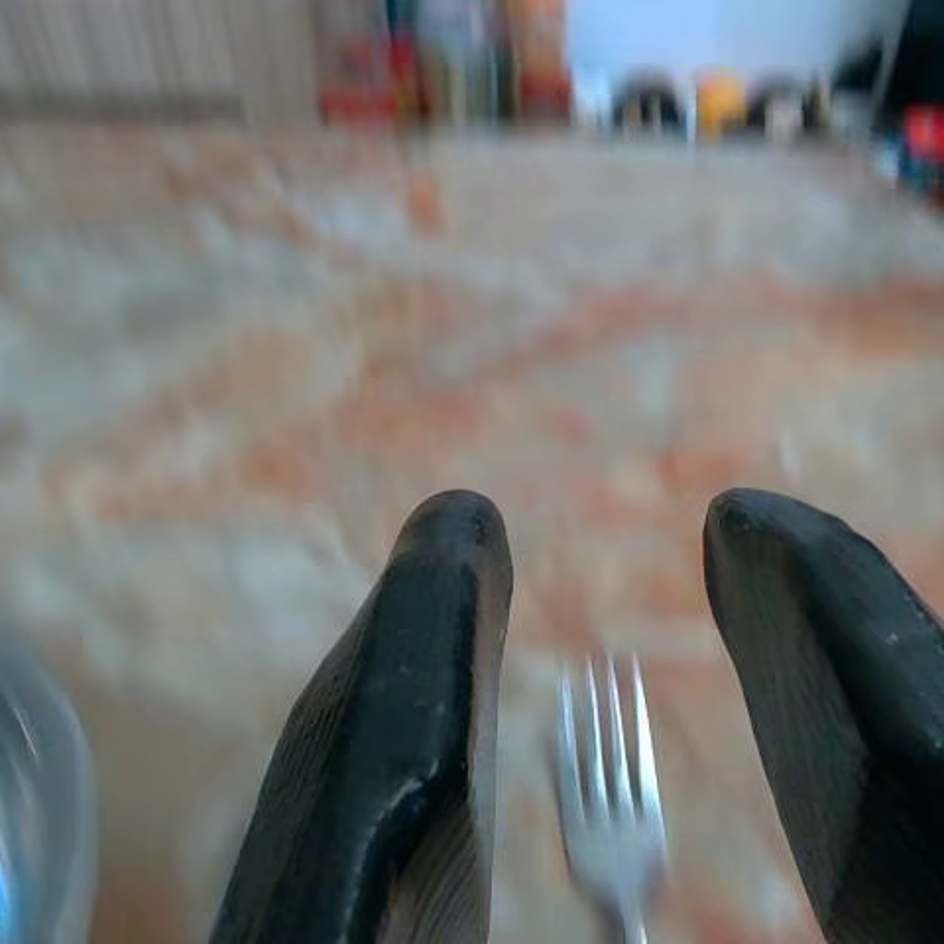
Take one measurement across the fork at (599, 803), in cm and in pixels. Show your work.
True size ≈ 2.3 cm
Endpoints: (559, 809), (659, 795)
Size in the image = √((659 - 559)² + (809 - 795)²) = 101 px
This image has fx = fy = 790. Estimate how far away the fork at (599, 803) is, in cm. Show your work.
Distance from the camera = focal length × true size / size in the image = 790 × 2.3 / 101 = 18.0 cm
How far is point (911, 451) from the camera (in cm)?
30.3
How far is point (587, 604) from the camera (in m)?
0.233
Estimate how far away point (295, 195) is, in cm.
56.5
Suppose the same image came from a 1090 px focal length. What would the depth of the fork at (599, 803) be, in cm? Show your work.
Distance from the camera = focal length × true size / size in the image = 1090 × 2.3 / 101 = 24.8 cm
